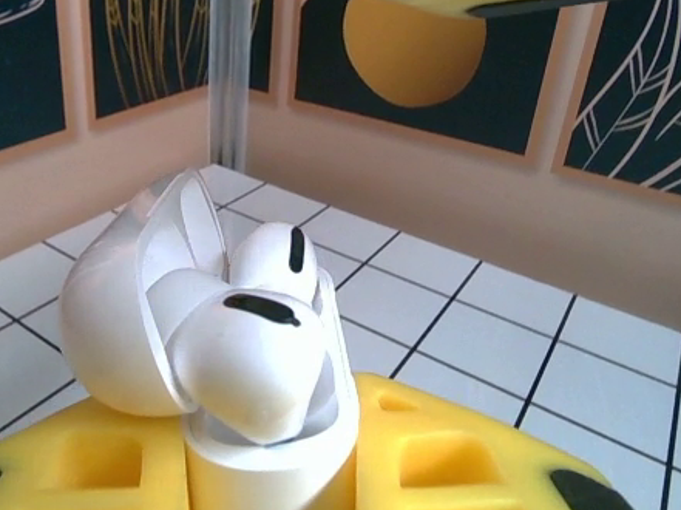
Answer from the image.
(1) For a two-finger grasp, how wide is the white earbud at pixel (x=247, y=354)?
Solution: 1.6 centimetres
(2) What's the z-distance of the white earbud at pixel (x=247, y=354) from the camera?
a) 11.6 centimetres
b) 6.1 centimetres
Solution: b)
